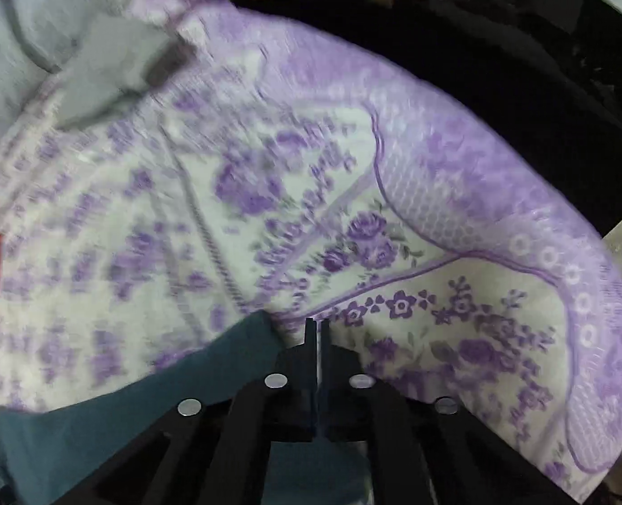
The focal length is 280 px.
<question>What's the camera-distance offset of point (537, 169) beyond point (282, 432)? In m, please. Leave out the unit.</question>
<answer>0.075</answer>
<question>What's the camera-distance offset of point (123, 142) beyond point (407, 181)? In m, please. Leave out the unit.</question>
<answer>0.109</answer>
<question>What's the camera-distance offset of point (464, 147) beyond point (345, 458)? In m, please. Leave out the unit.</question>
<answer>0.060</answer>
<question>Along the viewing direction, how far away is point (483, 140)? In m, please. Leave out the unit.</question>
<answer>0.152</answer>
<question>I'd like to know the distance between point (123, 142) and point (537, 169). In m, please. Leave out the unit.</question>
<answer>0.416</answer>
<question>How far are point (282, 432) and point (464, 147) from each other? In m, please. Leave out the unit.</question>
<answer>0.186</answer>
